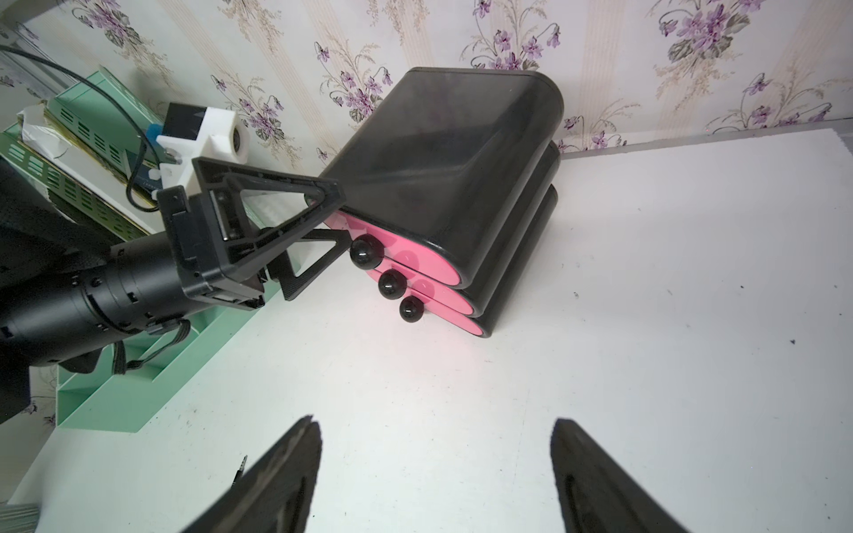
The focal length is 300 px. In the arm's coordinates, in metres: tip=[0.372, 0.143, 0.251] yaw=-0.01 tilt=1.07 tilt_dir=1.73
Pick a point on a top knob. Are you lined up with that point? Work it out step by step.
Top knob: at (364, 252)
Spot straight below the gripper: (503, 462)
Offset right in the picture ≈ -0.081 m
Offset up in the picture ≈ 0.136 m
Picture right, in the arm's axes = (cos(yaw), sin(yaw)) = (cos(-0.01), sin(-0.01)) = (1.000, -0.010)
Picture up, in the arm's axes = (-sin(yaw), cos(yaw)) = (0.010, 1.000)
Move = offset right × picture right + offset up × picture up = -0.081 × (1.000, -0.010) + 0.136 × (0.010, 1.000) = (-0.080, 0.137) m
Target = tip + move = (0.372, 0.143) + (-0.080, 0.137) = (0.292, 0.280) m
Distance to move = √((-0.080)² + 0.137²) = 0.159 m
Lined up (within 0.02 m)? 0.159 ≥ 0.02, so no
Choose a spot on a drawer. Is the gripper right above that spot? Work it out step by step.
Drawer: at (453, 176)
Spot straight below the gripper: (503, 462)
Offset right in the picture ≈ 0.000 m
Offset up in the picture ≈ 0.176 m
Picture right, in the arm's axes = (cos(yaw), sin(yaw)) = (cos(-0.01), sin(-0.01)) = (1.000, -0.010)
Picture up, in the arm's axes = (-sin(yaw), cos(yaw)) = (0.010, 1.000)
Move = offset right × picture right + offset up × picture up = 0.000 × (1.000, -0.010) + 0.176 × (0.010, 1.000) = (0.002, 0.176) m
Target = tip + move = (0.372, 0.143) + (0.002, 0.176) = (0.374, 0.319) m
Distance to move = √(0.002² + 0.176²) = 0.176 m
Lined up (within 0.02 m)? 0.176 ≥ 0.02, so no
